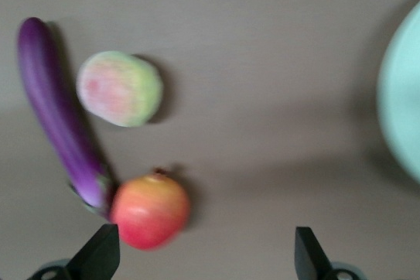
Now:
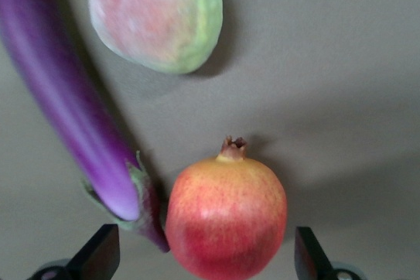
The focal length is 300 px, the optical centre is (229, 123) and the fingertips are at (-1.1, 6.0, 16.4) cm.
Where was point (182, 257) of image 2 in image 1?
[122, 234]
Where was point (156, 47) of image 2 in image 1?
[116, 118]
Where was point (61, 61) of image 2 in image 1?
[61, 107]
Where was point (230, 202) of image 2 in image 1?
[149, 207]
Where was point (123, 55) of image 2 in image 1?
[98, 115]
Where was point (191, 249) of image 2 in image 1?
[126, 230]
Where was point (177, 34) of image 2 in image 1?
[127, 113]
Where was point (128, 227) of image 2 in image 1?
[93, 211]
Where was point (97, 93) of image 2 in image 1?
[83, 126]
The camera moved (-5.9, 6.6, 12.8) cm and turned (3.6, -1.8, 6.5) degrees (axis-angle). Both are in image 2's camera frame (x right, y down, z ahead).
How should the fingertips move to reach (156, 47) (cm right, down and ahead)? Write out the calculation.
Match in image 1: (116, 118)
Lens distortion: small
Without the rotation = (116, 118) rotated by (-3.6, 1.8, -6.5) degrees = (128, 149)
Disparity in y = 149 − 47 = 102 px
Pixels from centre = 149 − 123 = 26 px
Depth = (focal length × move down − pixels from centre × move ahead) / disparity = (300 × 6.6 − 26 × 12.8) / 102 = (1980 − 332.8) / 102 = 1647.2 / 102 = 16.1 cm
Right of the camera = (x − centre x) × depth / focal length = (156 − 229) × 16.1 / 300 = -3.9 cm
Down from the camera = (y − centre y) × depth / focal length = (47 − 123) × 16.1 / 300 = -4.1 cm
From the fingertips = (right, down, depth) − fingertips = (-3.9, -4.1, 16.1) − (-1.1, 6.0, 16.4) = (-2.8, -10.1, -0.3) cm
Between the fingers? no
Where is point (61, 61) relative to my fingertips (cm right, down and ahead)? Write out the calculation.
Match in image 1: (61, 107)
Lens distortion: small
Without the rotation = (61, 107) rotated by (-3.6, 1.8, -6.5) degrees = (73, 144)
Disparity in y = 144 − 61 = 83 px
Pixels from centre = 144 − 123 = 21 px
Depth = (focal length × move down − pixels from centre × move ahead) / disparity = (300 × 6.6 − 21 × 12.8) / 83 = (1980 − 268.8) / 83 = 1711.2 / 83 = 20.6 cm
Right of the camera = (x − centre x) × depth / focal length = (61 − 229) × 20.6 / 300 = -11.5 cm
Down from the camera = (y − centre y) × depth / focal length = (61 − 123) × 20.6 / 300 = -4.3 cm
From the fingertips = (right, down, depth) − fingertips = (-11.5, -4.3, 20.6) − (-1.1, 6.0, 16.4) = (-10.4, -10.3, 4.2) cm
Between the fingers? no
